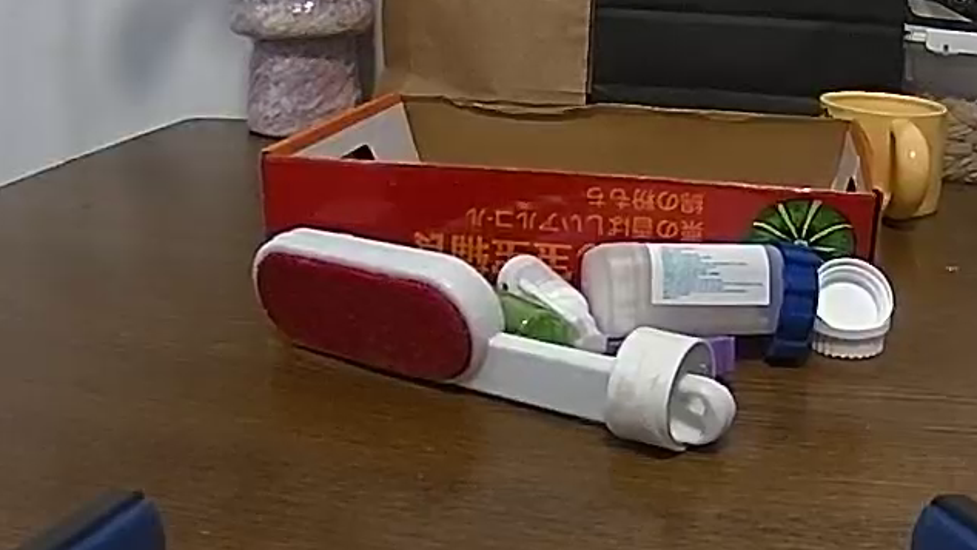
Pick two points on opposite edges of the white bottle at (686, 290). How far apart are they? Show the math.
Actual size ~ 9.1 cm
Opposite edges: (583, 290), (782, 290)
Size in pixels = 782 - 583 = 199 px
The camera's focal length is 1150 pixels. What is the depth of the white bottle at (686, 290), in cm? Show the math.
Distance = focal length * actual size / size in pixels = 1150 * 9.1 / 199 = 52.6 cm
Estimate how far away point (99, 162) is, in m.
0.916
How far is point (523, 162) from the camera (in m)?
0.823
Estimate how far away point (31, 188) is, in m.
0.823
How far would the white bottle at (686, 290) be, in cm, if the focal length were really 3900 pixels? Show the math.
Distance = focal length * actual size / size in pixels = 3900 * 9.1 / 199 = 178.3 cm
